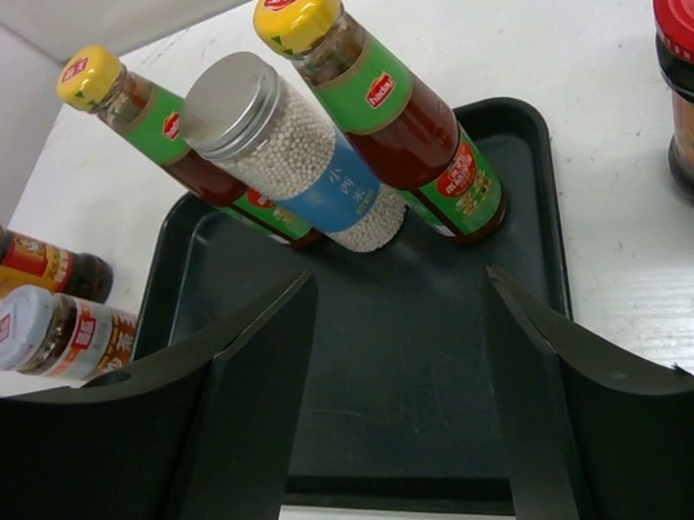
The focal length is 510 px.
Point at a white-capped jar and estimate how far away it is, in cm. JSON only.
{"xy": [245, 120], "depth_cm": 24.1}
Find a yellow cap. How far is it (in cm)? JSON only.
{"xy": [297, 10], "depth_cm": 17.9}
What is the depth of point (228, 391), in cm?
8.3
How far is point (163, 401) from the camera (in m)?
0.06
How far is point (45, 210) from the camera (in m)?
0.61
